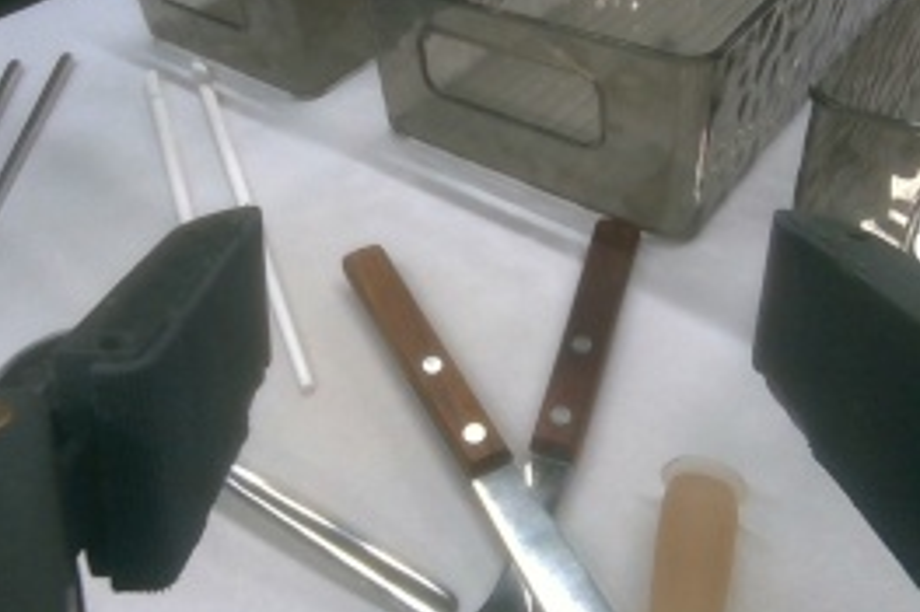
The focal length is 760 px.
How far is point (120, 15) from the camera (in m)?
0.491
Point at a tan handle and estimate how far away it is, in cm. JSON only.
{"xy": [704, 491], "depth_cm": 18.5}
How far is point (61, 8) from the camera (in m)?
0.511
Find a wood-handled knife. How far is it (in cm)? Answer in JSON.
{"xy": [554, 575], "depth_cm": 18.3}
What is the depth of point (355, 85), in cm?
38.8
